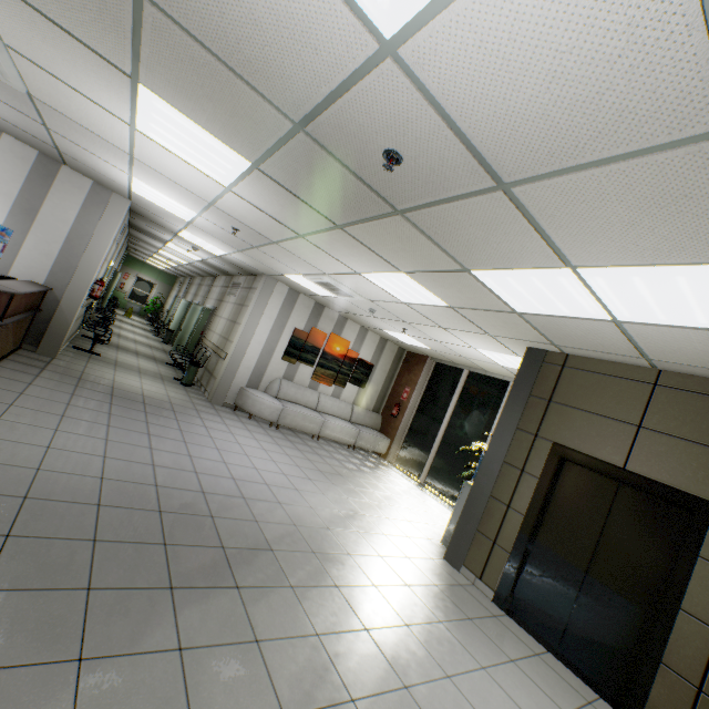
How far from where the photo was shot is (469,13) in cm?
132

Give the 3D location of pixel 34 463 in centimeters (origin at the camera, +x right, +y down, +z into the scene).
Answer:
(-293, 100, 325)

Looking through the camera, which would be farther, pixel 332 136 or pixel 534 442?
pixel 534 442

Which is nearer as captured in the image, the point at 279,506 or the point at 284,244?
the point at 279,506

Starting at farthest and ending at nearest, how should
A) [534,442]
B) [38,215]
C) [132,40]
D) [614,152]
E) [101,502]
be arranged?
1. [38,215]
2. [534,442]
3. [101,502]
4. [132,40]
5. [614,152]

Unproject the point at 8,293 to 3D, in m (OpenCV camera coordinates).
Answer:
(-4.09, -0.73, 4.18)

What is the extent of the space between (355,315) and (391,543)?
17.7ft

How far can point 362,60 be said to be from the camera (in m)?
1.70

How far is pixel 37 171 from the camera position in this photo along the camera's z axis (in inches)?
239

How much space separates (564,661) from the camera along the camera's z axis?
12.1 feet

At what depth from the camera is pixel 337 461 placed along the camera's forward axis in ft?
25.8

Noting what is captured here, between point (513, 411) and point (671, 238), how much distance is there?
11.2 feet

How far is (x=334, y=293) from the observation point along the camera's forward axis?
22.9 feet

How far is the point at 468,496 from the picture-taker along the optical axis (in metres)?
5.09

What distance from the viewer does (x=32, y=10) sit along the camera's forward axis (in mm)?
2379

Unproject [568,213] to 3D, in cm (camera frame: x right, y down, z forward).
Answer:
(129, -85, 213)

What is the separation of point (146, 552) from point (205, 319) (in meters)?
11.0

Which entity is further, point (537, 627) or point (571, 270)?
point (537, 627)

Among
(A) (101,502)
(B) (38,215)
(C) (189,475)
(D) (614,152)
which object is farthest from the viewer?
(B) (38,215)

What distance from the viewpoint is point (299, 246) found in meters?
5.10

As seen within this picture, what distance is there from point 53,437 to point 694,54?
5.47 metres

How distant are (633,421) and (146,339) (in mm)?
15221

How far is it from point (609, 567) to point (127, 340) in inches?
529
